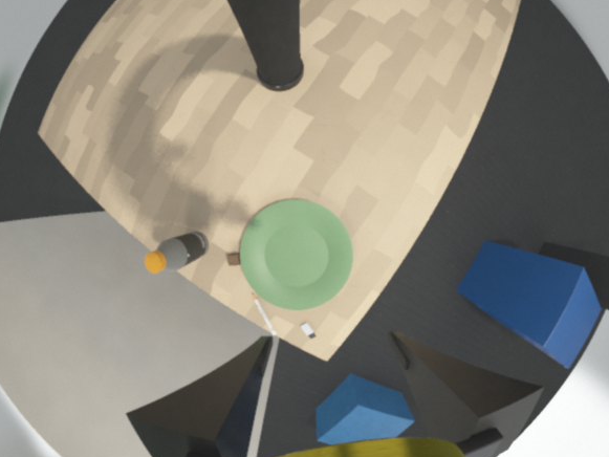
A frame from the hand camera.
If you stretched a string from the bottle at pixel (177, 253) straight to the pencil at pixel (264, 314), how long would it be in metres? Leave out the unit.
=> 0.210
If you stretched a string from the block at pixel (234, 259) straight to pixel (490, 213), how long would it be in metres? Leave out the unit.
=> 1.697
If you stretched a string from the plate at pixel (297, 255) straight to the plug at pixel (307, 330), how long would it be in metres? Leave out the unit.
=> 0.154
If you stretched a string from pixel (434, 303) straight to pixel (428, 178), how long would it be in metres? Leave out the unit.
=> 1.335
